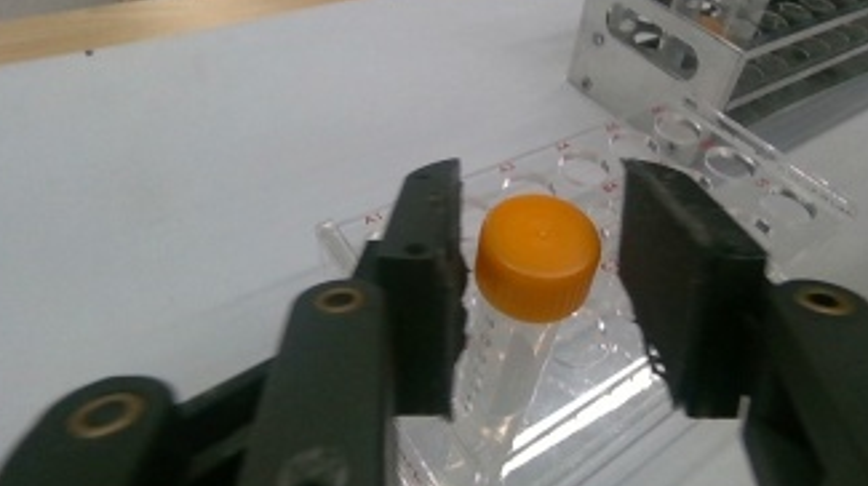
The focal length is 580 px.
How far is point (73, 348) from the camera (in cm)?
20.4
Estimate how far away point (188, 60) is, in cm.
34.3
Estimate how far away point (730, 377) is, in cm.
7.6
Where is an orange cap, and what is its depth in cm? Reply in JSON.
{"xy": [540, 247], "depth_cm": 8.3}
